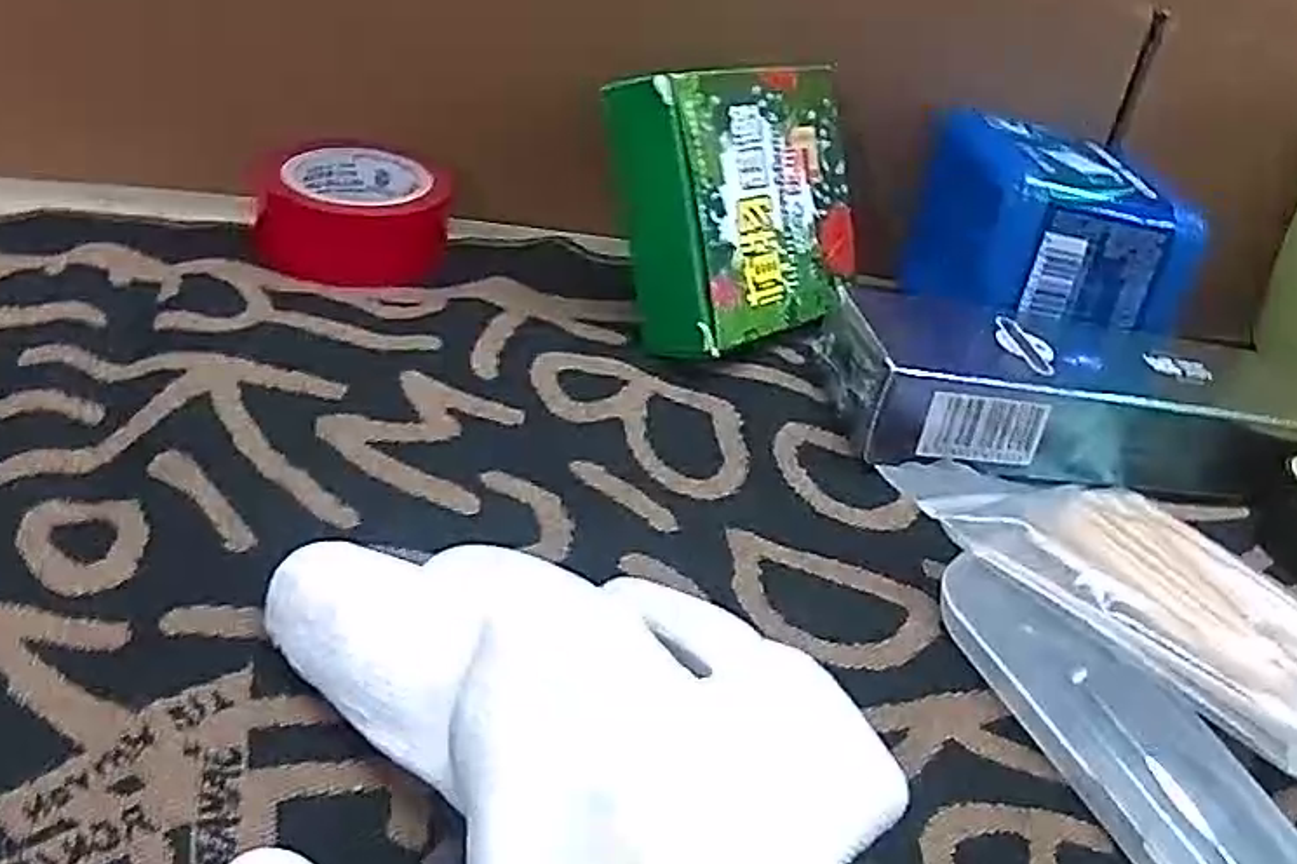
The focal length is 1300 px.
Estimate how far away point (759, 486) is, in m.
0.250
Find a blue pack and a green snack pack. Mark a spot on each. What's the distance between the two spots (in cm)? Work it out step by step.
Blue pack: at (1052, 229), depth: about 28.0 cm
Green snack pack: at (723, 159), depth: about 26.6 cm
Gap across the image: about 7.7 cm
Depth gap = 28.0 - 26.6 = 1.4 cm
Total distance = sqrt(gap across the image^2 + depth gap^2) = sqrt(7.7^2 + 1.4^2) = 7.8 cm
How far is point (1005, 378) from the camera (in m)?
0.258
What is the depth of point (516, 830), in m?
0.132
